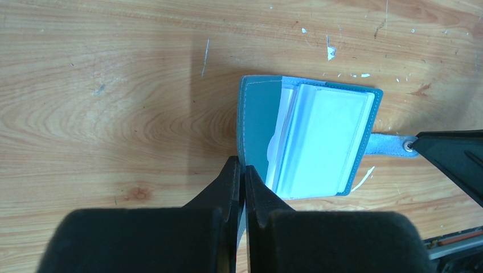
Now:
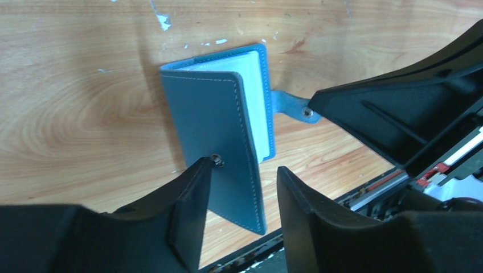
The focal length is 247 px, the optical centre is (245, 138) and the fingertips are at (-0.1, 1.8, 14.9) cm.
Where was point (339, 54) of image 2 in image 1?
[456, 102]
